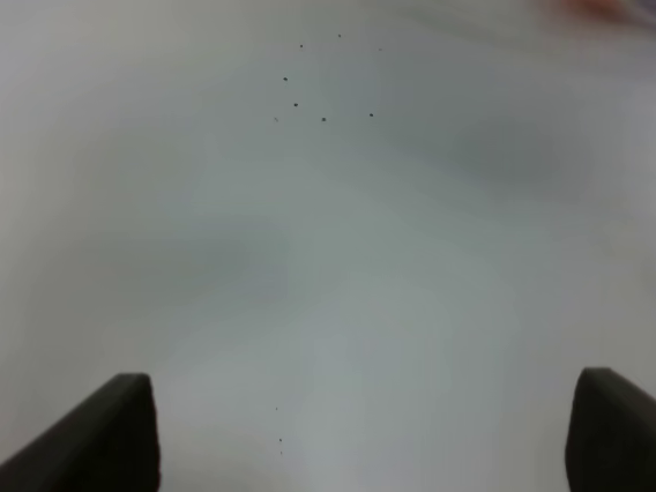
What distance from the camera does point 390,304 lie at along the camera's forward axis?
42.7 cm

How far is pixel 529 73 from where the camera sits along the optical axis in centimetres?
52.9

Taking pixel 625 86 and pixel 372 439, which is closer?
pixel 372 439

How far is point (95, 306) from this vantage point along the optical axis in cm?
43.3

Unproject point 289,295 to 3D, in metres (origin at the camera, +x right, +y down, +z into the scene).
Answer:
(-0.024, 0.030, 0.434)

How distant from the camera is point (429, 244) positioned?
0.45 metres

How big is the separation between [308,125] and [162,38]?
5.51 inches

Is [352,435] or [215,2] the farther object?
[215,2]

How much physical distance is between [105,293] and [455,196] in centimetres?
23.5

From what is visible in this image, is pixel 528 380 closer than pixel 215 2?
Yes

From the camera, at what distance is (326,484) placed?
14.23 inches

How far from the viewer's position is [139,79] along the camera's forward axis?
1.718 ft

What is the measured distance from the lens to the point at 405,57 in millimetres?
535

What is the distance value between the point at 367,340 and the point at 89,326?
0.547 feet

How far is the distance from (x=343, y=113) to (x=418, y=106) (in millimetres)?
55

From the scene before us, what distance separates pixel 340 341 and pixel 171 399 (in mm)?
100

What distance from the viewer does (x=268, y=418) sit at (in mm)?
385

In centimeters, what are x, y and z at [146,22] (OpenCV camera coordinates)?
(-14.2, -17.4, 55.3)

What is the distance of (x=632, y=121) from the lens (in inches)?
19.87

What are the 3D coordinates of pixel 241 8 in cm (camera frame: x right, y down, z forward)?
(-6.8, -18.9, 56.2)

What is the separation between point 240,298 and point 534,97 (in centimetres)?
26.3
